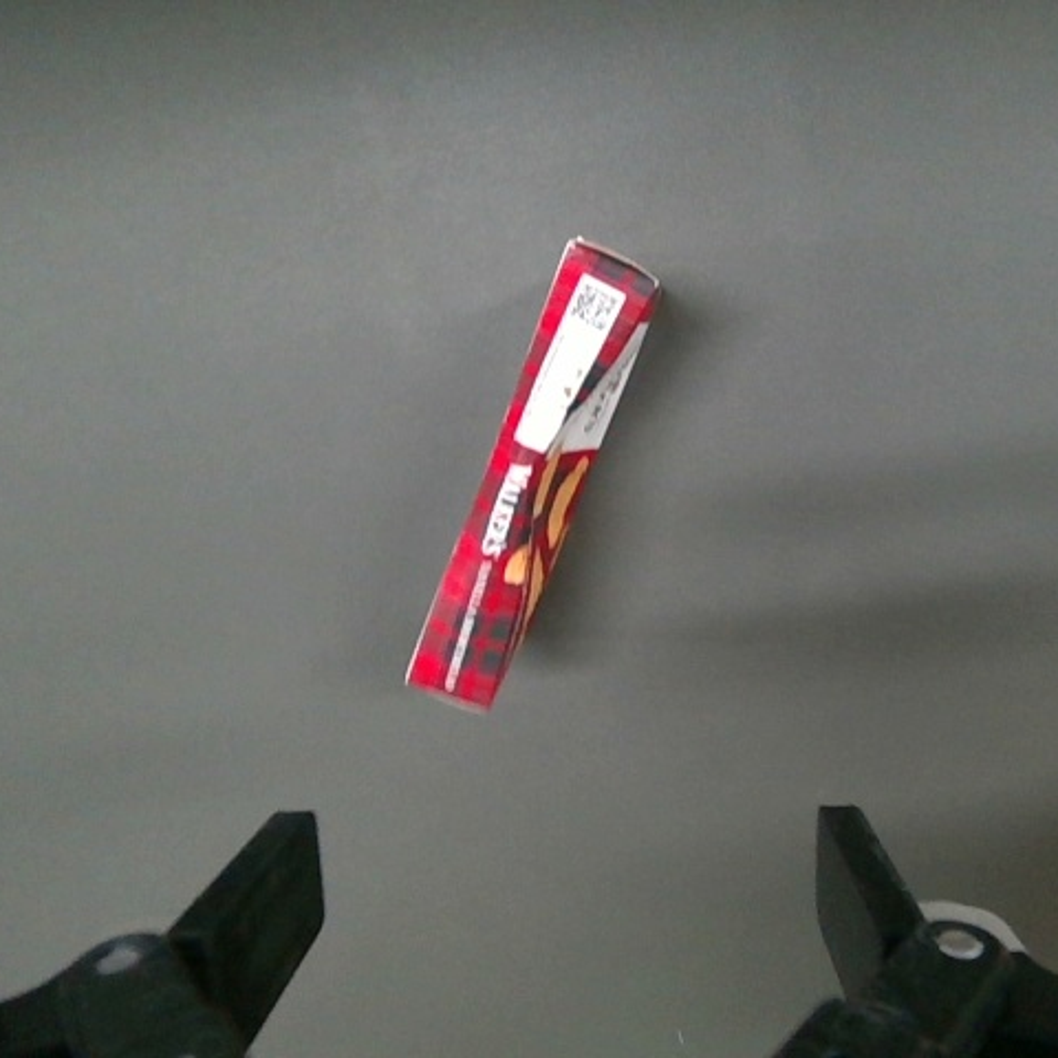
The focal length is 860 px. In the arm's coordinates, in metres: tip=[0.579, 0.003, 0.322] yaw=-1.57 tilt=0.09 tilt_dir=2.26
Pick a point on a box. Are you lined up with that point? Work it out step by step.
Box: at (538, 503)
Where the gripper would land: (639, 508)
Error right in the picture ≈ -0.042 m
Error up in the picture ≈ 0.017 m
Picture right, in the arm's axes = (cos(yaw), sin(yaw)) = (cos(-1.57), sin(-1.57)) = (0.001, -1.000)
Picture up, in the arm's axes = (-sin(yaw), cos(yaw)) = (1.000, 0.001)
Move = error right × picture right + error up × picture up = -0.042 × (0.001, -1.000) + 0.017 × (1.000, 0.001) = (0.017, 0.042) m
Goal = tip + move = (0.579, 0.003) + (0.017, 0.042) = (0.596, 0.045) m
Length of the move = √(0.017² + 0.042²) = 0.045 m
Lined up (within 0.02 m)? 0.045 ≥ 0.02, so no
